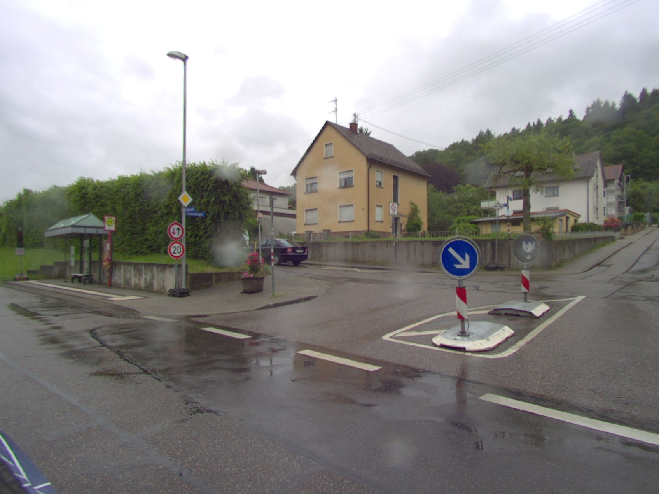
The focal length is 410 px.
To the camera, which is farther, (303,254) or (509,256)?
(303,254)

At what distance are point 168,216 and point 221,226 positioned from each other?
4359mm

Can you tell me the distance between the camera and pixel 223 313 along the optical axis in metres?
10.6

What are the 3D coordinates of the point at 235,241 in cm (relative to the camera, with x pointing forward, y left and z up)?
(1659, 378, 20)

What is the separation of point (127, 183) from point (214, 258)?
27.1 ft

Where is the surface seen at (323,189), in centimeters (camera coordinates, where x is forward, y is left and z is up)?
(3520, 56, 479)

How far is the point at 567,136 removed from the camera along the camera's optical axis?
18.4 feet

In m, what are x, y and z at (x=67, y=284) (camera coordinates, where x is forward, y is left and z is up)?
(20.75, 13.11, -1.82)

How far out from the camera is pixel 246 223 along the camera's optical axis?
17904 millimetres

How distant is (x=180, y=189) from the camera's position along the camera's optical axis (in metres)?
17.0

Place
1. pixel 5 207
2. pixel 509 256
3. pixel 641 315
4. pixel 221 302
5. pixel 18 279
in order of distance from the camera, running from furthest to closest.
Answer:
pixel 5 207, pixel 18 279, pixel 221 302, pixel 641 315, pixel 509 256

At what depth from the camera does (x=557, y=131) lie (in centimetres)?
569

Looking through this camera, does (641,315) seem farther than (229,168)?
No

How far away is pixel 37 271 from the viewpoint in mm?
24468

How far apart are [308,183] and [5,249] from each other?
96.6 ft

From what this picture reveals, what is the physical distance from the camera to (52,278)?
24134mm

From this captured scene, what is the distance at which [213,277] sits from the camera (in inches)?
599

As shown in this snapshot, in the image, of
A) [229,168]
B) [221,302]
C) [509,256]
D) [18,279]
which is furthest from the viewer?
[18,279]

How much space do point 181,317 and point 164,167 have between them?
9.57 metres

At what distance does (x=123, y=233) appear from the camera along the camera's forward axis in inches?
895

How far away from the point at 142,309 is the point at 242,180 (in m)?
6.94

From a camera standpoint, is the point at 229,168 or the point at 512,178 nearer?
the point at 229,168

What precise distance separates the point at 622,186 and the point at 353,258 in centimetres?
7210
